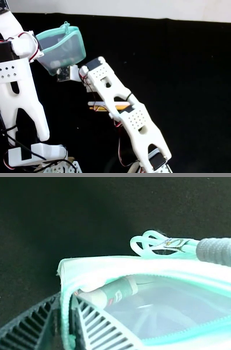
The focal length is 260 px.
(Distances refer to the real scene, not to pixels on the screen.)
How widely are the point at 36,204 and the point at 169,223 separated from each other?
15.4cm

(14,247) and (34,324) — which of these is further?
(14,247)

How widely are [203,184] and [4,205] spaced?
0.761 feet

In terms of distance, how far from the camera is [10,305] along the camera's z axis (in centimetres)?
27.0

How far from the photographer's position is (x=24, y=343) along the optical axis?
0.099 meters

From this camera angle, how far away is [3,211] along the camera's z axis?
27.9cm

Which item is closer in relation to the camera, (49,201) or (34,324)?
(34,324)

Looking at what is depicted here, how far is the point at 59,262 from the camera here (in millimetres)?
282

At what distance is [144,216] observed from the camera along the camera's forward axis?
308 millimetres

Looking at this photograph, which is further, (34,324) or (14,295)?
(14,295)

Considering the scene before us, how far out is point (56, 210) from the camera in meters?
0.289

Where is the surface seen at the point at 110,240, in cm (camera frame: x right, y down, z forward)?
(-0.6, -2.6, 29.7)

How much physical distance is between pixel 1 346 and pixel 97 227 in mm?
214

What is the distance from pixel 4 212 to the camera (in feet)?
0.914

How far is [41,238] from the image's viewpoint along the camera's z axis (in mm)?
283

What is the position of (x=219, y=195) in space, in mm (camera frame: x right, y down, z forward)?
(122, -80, 329)

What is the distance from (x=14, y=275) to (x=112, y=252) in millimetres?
110

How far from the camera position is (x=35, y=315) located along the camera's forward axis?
121 millimetres

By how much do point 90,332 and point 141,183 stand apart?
0.785 ft

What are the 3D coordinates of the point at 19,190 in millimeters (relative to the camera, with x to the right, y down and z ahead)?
(-106, -81, 284)

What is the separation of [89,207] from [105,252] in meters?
0.054
